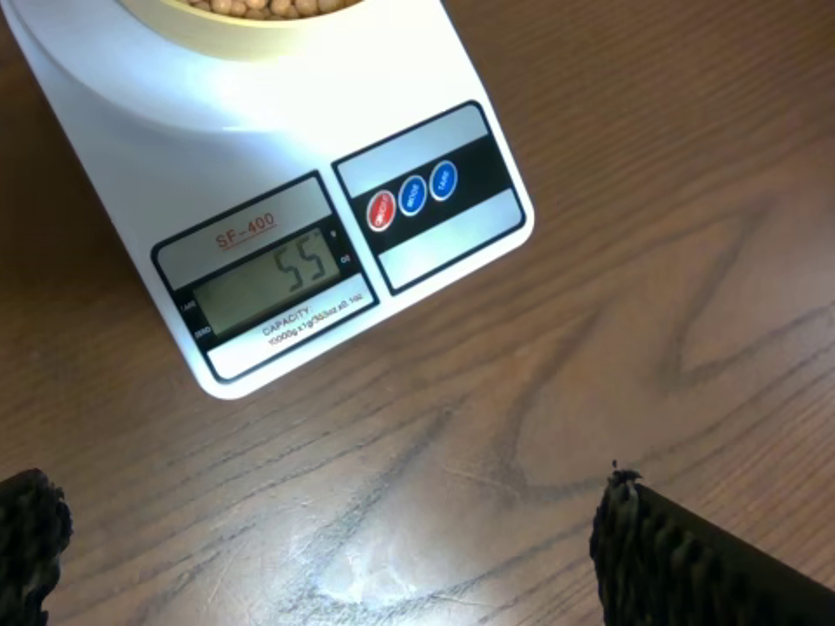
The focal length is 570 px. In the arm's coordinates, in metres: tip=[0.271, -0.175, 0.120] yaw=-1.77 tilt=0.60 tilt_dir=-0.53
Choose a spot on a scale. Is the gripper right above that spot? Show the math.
Scale: at (305, 174)
Going straight down, the gripper lands at: (263, 434)
Offset right in the image ≈ 0.010 m
Offset up in the image ≈ 0.096 m
Image right, in the arm's axes = (cos(yaw), sin(yaw)) = (cos(-1.77), sin(-1.77)) = (-0.198, -0.980)
Image up, in the arm's axes = (-sin(yaw), cos(yaw)) = (0.980, -0.198)
Move = offset right × image right + offset up × image up = 0.010 × (-0.198, -0.980) + 0.096 × (0.980, -0.198) = (0.092, -0.029) m
Target = tip + move = (0.271, -0.175) + (0.092, -0.029) = (0.363, -0.204) m
Length of the move = √(0.092² + (-0.029)²) = 0.096 m
Lined up (within 0.02 m)? 0.096 ≥ 0.02, so no
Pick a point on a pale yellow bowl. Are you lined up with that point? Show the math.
Pale yellow bowl: at (232, 37)
Going straight down, the gripper lands at: (263, 434)
Offset right in the image ≈ -0.019 m
Offset up in the image ≈ 0.114 m
Image right, in the arm's axes = (cos(yaw), sin(yaw)) = (cos(-1.77), sin(-1.77)) = (-0.198, -0.980)
Image up, in the arm's axes = (-sin(yaw), cos(yaw)) = (0.980, -0.198)
Move = offset right × image right + offset up × image up = -0.019 × (-0.198, -0.980) + 0.114 × (0.980, -0.198) = (0.115, -0.004) m
Target = tip + move = (0.271, -0.175) + (0.115, -0.004) = (0.386, -0.179) m
Length of the move = √(0.115² + (-0.004)²) = 0.115 m
Lined up (within 0.02 m)? 0.115 ≥ 0.02, so no
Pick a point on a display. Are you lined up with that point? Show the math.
Display: at (273, 279)
Going straight down, the gripper lands at: (263, 434)
Offset right in the image ≈ 0.001 m
Offset up in the image ≈ 0.057 m
Image right, in the arm's axes = (cos(yaw), sin(yaw)) = (cos(-1.77), sin(-1.77)) = (-0.198, -0.980)
Image up, in the arm's axes = (-sin(yaw), cos(yaw)) = (0.980, -0.198)
Move = offset right × image right + offset up × image up = 0.001 × (-0.198, -0.980) + 0.057 × (0.980, -0.198) = (0.056, -0.012) m
Target = tip + move = (0.271, -0.175) + (0.056, -0.012) = (0.327, -0.187) m
Length of the move = √(0.056² + (-0.012)²) = 0.057 m
Lined up (within 0.02 m)? 0.057 ≥ 0.02, so no
